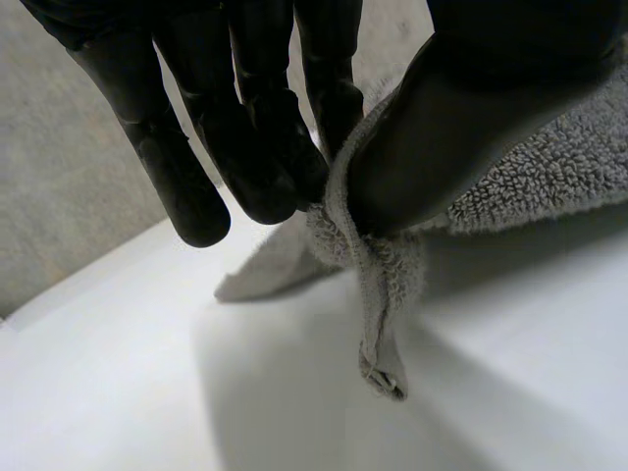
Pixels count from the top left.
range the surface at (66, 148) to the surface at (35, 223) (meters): 0.11
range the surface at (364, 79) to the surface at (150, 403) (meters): 0.62
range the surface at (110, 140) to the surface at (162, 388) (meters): 0.44
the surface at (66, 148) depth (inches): 21
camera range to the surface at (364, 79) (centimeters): 67
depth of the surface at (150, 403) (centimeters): 21
